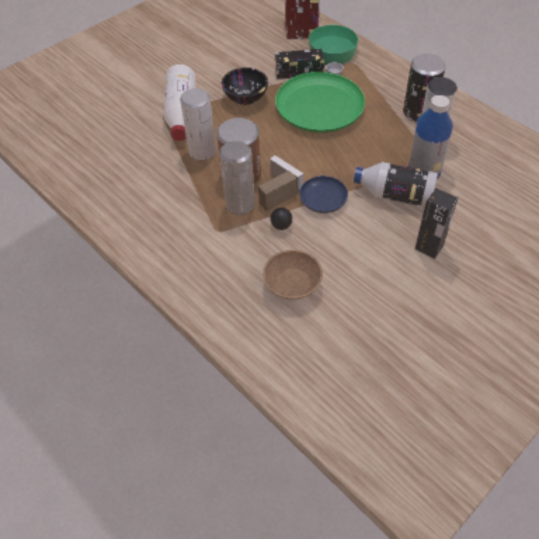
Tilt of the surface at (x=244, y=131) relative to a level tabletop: 0 degrees
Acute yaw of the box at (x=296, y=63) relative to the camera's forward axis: 86 degrees
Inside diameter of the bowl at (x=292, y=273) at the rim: 9.0 cm
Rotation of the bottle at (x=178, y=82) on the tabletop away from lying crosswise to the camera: 87 degrees
